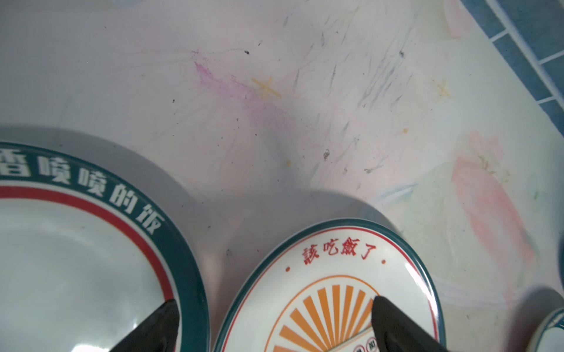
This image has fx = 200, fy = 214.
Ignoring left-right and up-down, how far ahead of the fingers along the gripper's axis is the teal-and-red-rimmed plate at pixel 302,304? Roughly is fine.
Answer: 1 in along the approach axis.
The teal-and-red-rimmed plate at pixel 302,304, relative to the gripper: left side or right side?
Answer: From what I can see, right.
